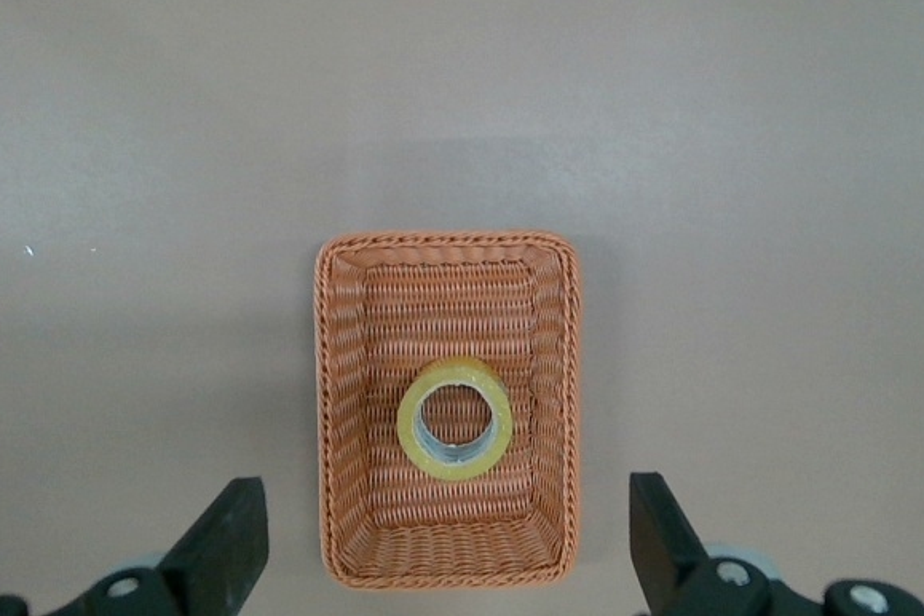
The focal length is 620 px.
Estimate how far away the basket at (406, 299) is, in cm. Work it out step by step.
Real size ≈ 33.7 cm
Edge pixels: (446, 232), (446, 586)
Size in the image = 586 - 232 = 354 px
Depth = focal length * real size / size in the image = 620 * 33.7 / 354 = 59.0 cm
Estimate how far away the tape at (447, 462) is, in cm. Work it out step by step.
Real size ≈ 11.7 cm
Edge pixels: (454, 358), (454, 479)
Size in the image = 479 - 358 = 121 px
Depth = focal length * real size / size in the image = 620 * 11.7 / 121 = 60.0 cm
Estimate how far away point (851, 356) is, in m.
0.643
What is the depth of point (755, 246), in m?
0.634
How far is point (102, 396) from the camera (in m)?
0.623
